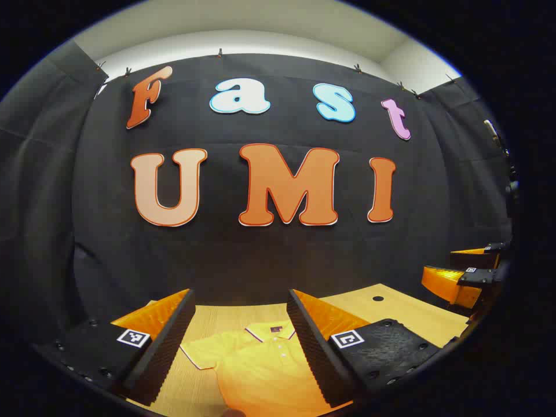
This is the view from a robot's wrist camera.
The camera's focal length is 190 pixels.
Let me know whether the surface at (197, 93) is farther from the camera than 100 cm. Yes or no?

No.

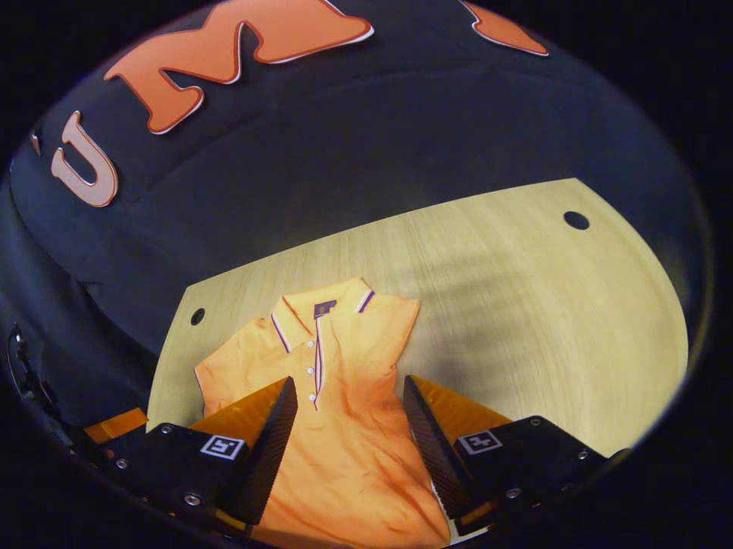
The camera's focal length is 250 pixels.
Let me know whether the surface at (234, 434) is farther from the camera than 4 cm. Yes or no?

Yes.

